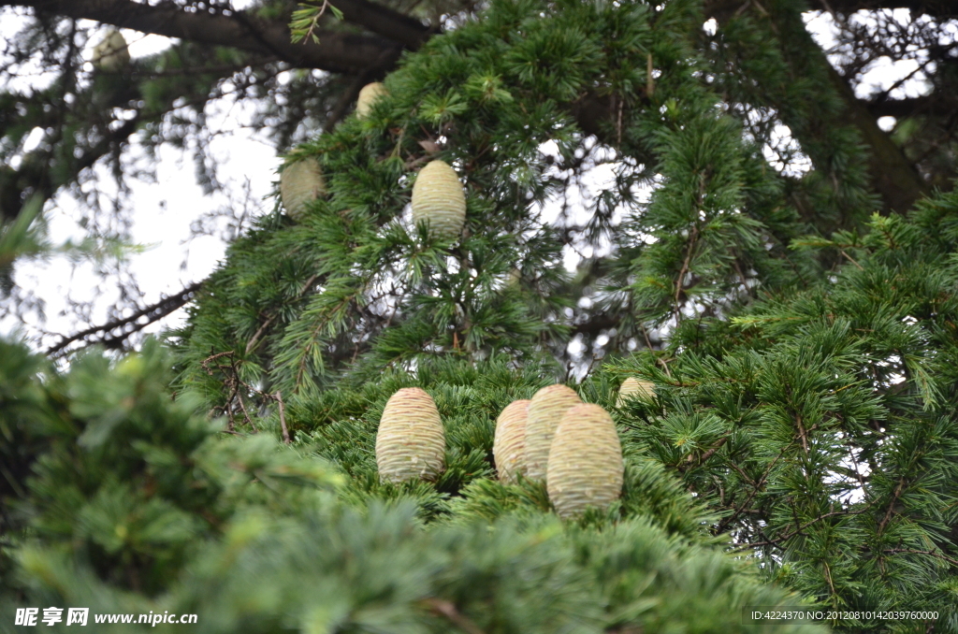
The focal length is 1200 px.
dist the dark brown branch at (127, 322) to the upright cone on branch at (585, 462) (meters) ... 1.2
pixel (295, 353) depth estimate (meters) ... 1.4
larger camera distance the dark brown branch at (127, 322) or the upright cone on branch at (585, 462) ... dark brown branch
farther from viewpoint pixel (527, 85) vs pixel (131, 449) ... pixel (527, 85)
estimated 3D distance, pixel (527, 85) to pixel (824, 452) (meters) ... 0.7
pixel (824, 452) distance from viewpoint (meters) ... 1.1
